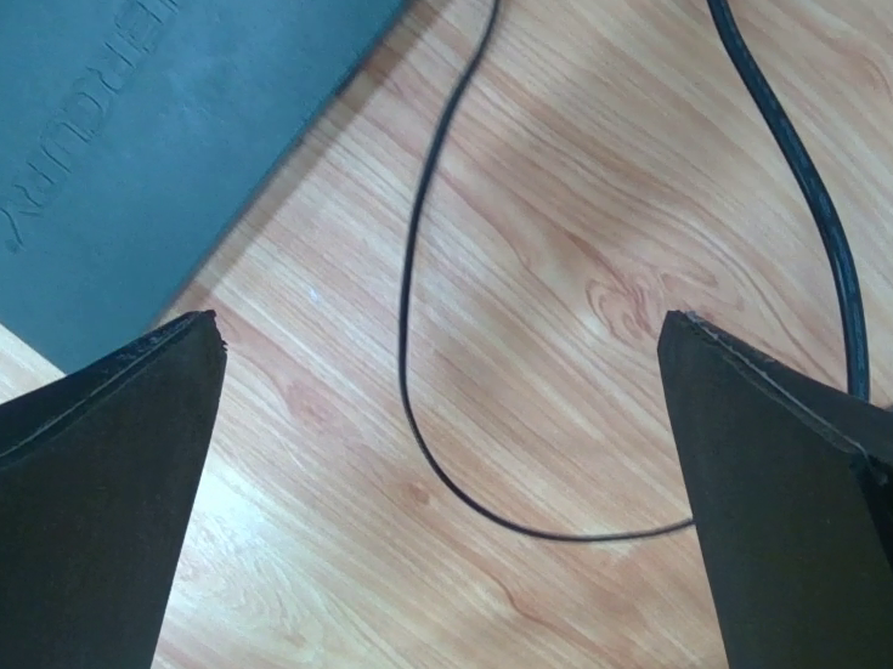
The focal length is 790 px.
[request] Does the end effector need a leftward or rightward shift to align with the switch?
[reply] Left.
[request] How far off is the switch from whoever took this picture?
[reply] 8.1 inches.
